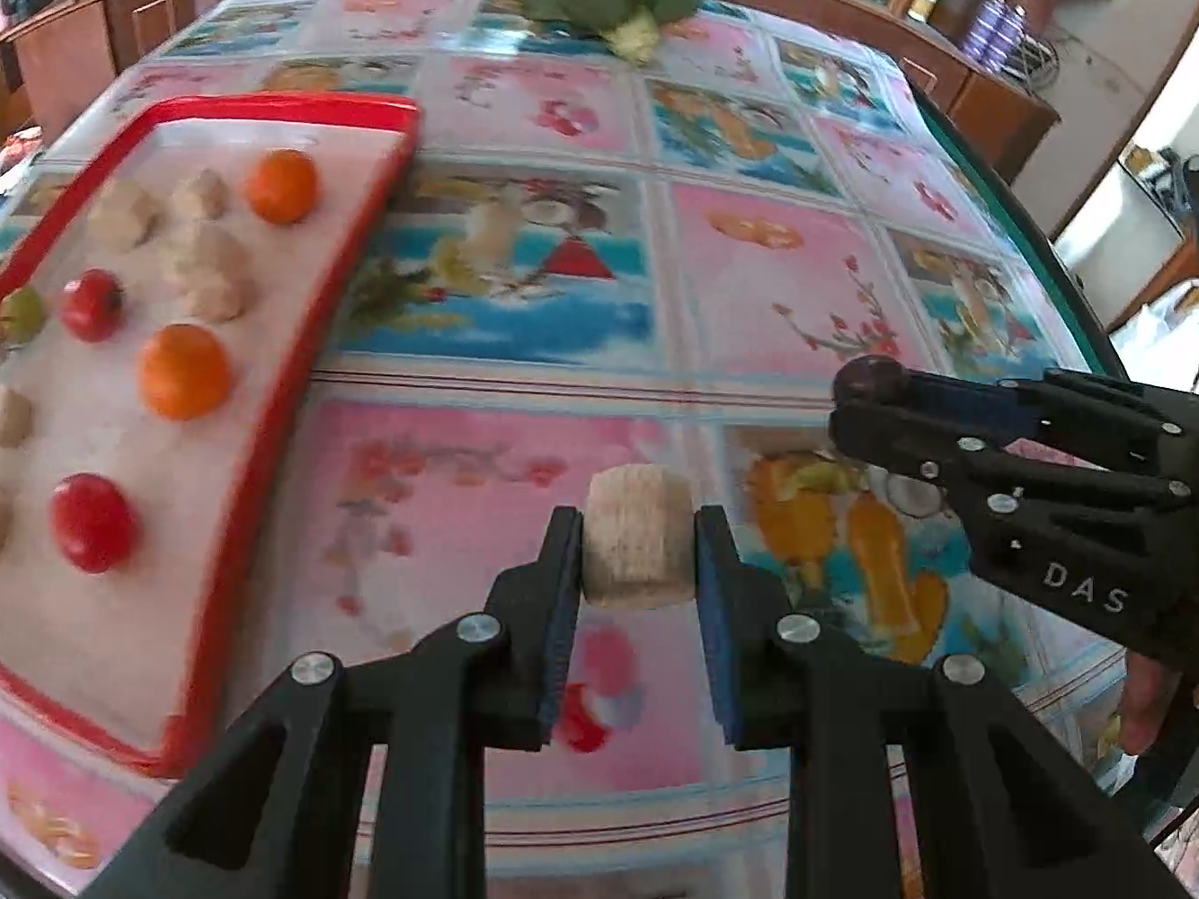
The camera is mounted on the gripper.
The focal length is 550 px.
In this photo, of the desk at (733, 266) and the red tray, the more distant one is the desk.
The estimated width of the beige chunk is 2.2 cm.
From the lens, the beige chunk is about 10.3 cm away.
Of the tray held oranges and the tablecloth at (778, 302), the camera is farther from the tablecloth.
